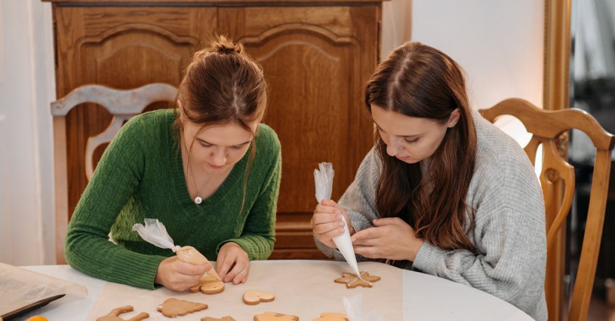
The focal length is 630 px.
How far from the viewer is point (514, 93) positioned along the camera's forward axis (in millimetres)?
2900

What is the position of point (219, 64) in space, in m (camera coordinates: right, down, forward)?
(-0.23, -0.25, 1.60)

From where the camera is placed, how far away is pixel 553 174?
8.45 feet

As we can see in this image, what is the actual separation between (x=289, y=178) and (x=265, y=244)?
82 centimetres

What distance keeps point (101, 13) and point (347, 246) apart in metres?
1.56

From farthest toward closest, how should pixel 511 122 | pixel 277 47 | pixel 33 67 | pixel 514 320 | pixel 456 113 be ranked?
pixel 33 67
pixel 277 47
pixel 511 122
pixel 456 113
pixel 514 320

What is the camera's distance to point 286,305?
1333 mm

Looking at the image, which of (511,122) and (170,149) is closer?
(170,149)

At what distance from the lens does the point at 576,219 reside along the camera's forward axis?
279 cm

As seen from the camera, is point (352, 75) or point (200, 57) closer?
point (200, 57)

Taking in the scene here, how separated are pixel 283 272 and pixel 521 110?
1045 mm

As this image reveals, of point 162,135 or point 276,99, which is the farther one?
point 276,99

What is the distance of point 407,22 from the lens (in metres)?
3.01

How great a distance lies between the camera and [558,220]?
6.25ft

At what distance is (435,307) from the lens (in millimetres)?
1335

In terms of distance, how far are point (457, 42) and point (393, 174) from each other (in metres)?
1.31

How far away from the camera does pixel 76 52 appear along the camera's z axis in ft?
8.25

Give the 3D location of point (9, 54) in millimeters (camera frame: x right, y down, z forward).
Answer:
(-1472, -524, 3090)

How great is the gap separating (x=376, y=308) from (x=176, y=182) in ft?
2.43

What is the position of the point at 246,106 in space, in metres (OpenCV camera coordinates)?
(-0.16, -0.14, 1.60)

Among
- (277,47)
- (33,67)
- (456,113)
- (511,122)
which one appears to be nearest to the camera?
(456,113)

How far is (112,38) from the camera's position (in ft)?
8.32

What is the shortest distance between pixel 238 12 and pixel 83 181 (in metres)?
0.95
